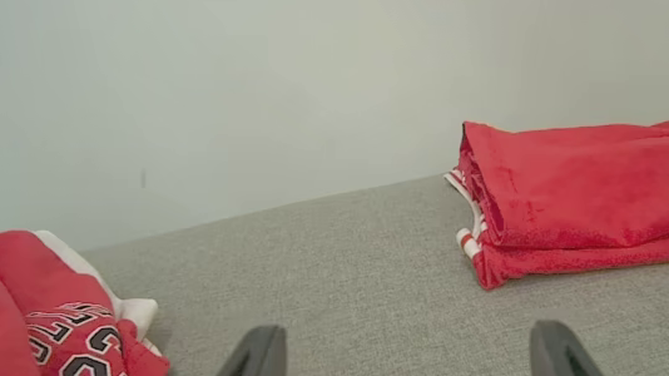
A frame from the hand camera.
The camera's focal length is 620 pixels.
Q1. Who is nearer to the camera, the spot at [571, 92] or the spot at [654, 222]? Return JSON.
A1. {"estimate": "spot at [654, 222]"}

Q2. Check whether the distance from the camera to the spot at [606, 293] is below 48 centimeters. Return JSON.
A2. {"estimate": true}

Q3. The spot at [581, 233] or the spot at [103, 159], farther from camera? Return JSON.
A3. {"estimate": "spot at [103, 159]"}

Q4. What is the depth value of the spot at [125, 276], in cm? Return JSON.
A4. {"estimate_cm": 39.9}

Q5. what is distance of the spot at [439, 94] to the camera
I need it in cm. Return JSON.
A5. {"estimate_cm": 61.0}

